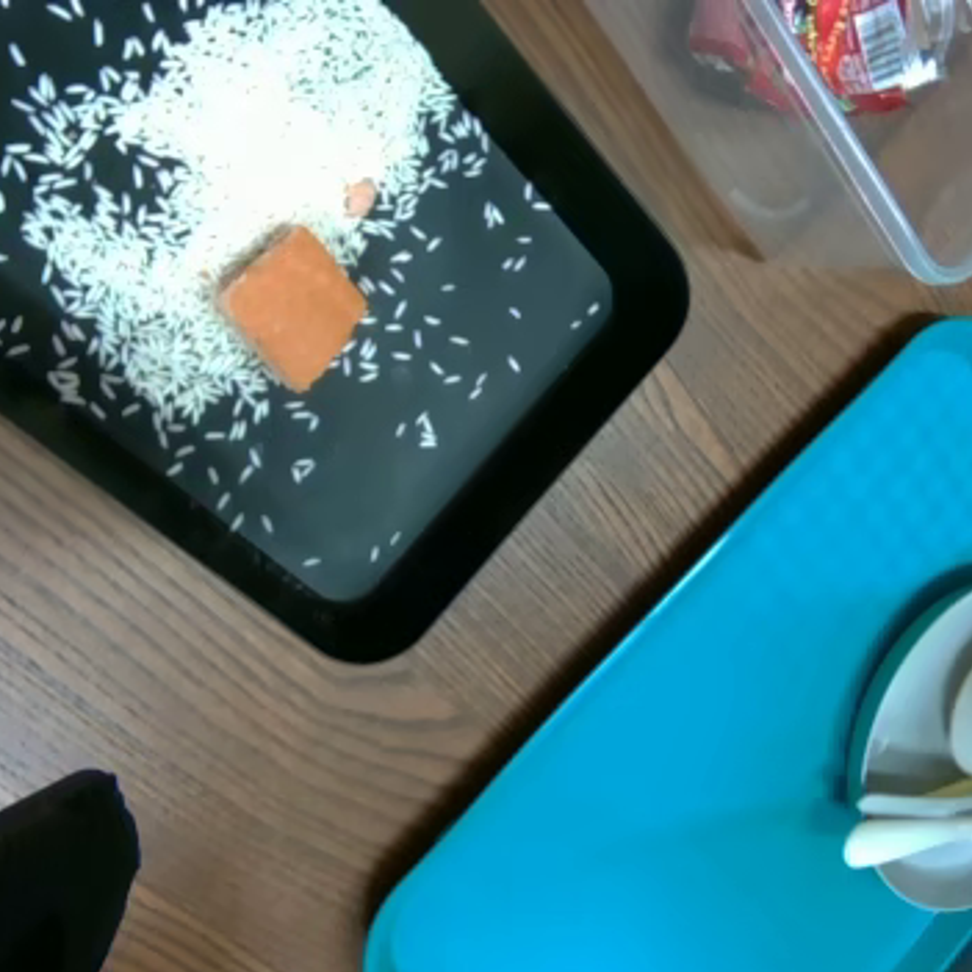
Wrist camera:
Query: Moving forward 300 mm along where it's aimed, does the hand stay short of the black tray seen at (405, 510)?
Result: No.
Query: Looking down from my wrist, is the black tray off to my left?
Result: Yes.
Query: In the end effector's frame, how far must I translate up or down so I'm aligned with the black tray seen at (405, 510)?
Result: Down by 80 mm.
